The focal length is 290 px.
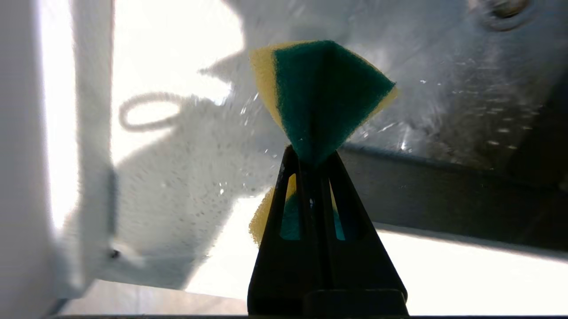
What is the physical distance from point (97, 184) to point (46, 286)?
75mm

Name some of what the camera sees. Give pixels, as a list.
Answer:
- sponge (325, 95)

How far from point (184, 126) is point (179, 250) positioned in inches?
4.53

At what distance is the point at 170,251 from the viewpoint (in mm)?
260

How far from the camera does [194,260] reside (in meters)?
0.26

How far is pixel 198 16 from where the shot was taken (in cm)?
19.9

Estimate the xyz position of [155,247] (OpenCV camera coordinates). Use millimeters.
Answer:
(-116, 76, 258)

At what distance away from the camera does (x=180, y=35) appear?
201mm

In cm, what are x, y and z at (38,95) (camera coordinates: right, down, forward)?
(-14.0, -3.8, 16.2)

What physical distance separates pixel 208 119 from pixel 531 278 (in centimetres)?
33.9

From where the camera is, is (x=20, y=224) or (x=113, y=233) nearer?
(x=20, y=224)

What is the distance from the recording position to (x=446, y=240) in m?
0.26

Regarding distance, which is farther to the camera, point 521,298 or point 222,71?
point 521,298

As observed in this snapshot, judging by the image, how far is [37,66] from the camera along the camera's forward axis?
15.8 centimetres

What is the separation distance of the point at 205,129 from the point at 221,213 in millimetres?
75

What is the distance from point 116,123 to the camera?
0.718ft

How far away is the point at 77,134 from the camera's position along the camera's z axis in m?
0.18
